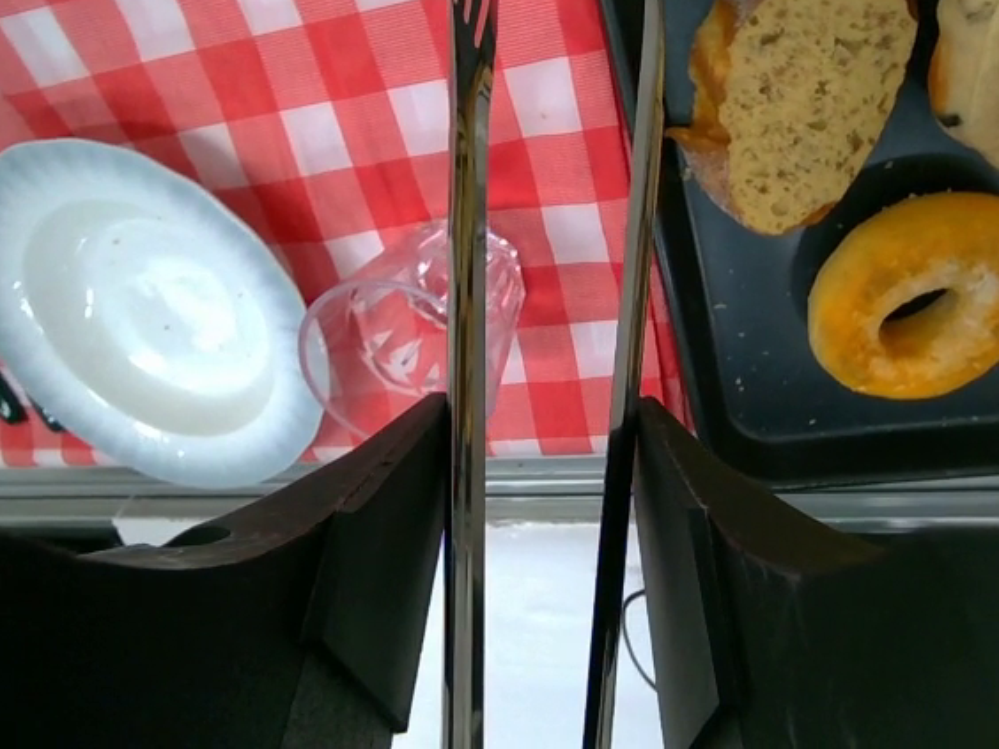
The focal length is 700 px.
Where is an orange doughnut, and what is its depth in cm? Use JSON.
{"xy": [971, 248], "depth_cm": 26.7}
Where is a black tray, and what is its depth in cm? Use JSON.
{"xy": [771, 413], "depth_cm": 36.3}
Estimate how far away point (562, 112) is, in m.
0.295
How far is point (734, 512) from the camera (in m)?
0.084
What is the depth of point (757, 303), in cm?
33.4
